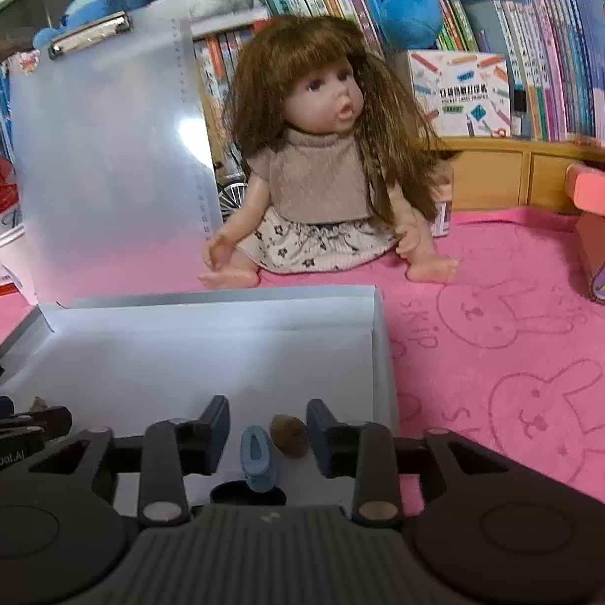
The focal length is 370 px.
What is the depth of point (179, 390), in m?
0.227
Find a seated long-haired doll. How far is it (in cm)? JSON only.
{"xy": [321, 184], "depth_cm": 29.7}
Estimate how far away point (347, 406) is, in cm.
19.8
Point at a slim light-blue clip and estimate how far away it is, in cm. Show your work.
Pixel: (256, 457)
Edges: (240, 463), (273, 457)
Size in pixels = sqrt((273 - 240)^2 + (463 - 457)^2) = 34 px
Actual size ≈ 1.6 cm
Distance = focal length * actual size / size in pixels = 370 * 1.6 / 34 = 17.4 cm
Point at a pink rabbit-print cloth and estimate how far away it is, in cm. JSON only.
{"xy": [524, 397], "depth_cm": 17.8}
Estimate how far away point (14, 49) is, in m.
0.290
